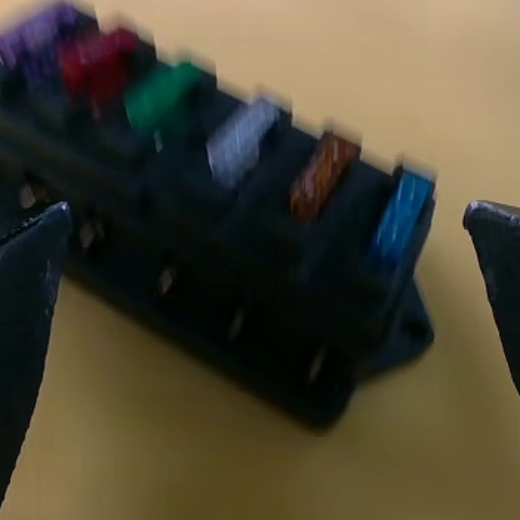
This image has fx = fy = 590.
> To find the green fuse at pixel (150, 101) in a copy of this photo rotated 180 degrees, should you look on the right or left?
Right.
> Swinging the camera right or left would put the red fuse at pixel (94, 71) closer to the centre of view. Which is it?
Left.
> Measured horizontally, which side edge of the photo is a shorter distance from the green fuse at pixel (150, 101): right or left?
Left.
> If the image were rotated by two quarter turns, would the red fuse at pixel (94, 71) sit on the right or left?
Right.
